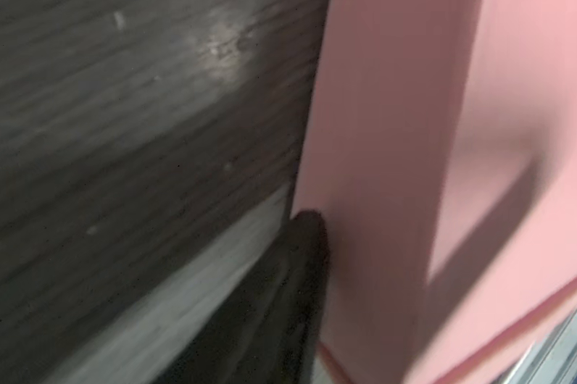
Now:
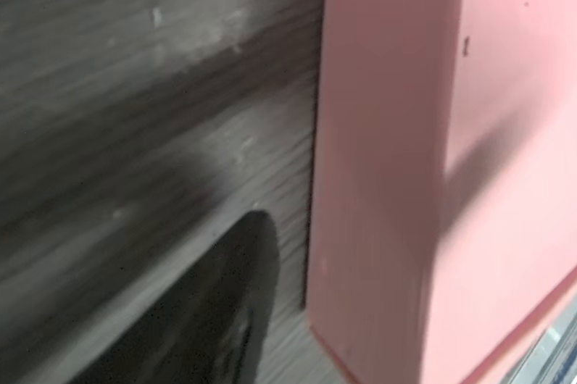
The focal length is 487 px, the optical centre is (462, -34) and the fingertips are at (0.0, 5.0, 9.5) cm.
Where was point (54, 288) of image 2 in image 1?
[25, 311]
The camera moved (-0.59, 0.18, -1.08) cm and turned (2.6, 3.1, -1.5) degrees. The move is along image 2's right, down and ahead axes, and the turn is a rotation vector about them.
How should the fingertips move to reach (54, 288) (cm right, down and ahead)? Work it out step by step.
In image 1: (25, 311)
Lens distortion: small
Corrected for the turn = (25, 311) rotated by (-2.6, -3.1, 1.5) degrees = (-52, 352)
Disparity in x = -52 - 54 = -106 px
Pixels from centre = -52 - 462 = -514 px
Depth = (focal length * move right - pixels from centre * move ahead) / disparity = (487 * (-0.59) - (-514) * (-1.08)) / (-106) = (-287.33 - 555.12) / (-106) = -842.45 / (-106) = 7.9 cm
Right of the camera ≈ -6.7 cm
Down from the camera ≈ 4.9 cm
Offset = (right, down, depth) - fingertips = (-6.7, 4.9, 7.9) - (0.0, 5.0, 9.5) = (-6.7, -0.1, -1.6) cm
If I closed now, would that point be between the fingertips? no
